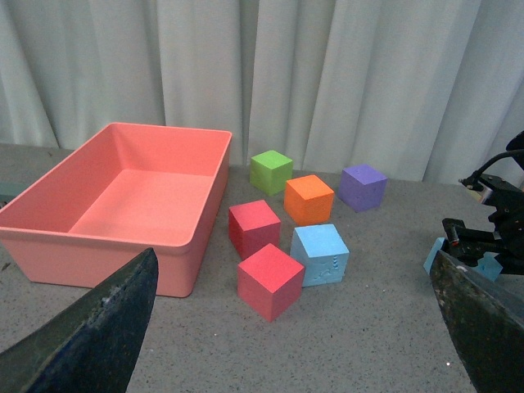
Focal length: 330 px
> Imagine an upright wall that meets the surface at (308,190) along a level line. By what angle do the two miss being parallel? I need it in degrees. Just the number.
88
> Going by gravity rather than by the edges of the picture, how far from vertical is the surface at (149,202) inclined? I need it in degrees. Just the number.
90
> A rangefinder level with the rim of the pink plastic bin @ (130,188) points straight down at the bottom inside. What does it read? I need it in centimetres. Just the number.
10
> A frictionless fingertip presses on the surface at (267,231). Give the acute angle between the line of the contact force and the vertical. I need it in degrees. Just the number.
90
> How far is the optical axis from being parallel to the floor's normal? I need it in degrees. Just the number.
57
